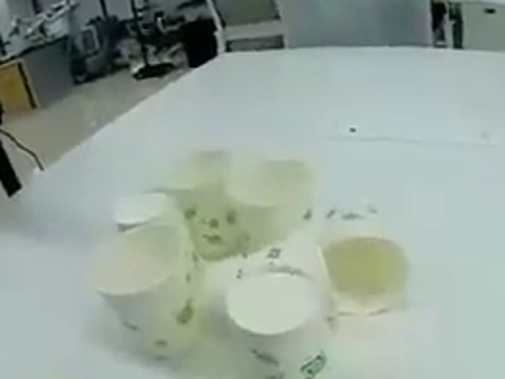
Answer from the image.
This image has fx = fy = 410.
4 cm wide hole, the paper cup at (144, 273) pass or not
No.
